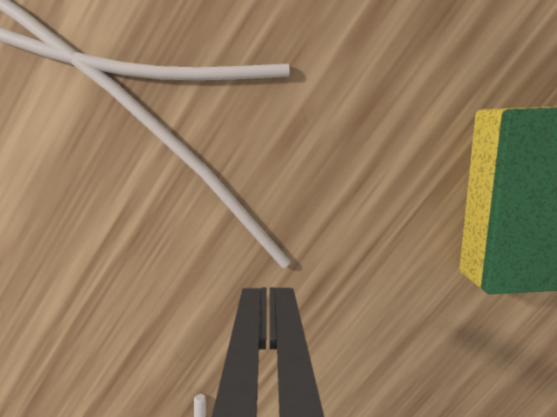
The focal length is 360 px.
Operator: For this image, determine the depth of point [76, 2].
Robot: 17.1cm
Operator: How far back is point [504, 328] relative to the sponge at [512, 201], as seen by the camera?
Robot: 5.2cm
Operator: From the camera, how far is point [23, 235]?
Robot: 19.9cm
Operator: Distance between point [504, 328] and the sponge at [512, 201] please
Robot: 9.8cm
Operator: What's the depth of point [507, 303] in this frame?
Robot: 22.4cm
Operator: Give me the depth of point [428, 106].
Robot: 19.1cm
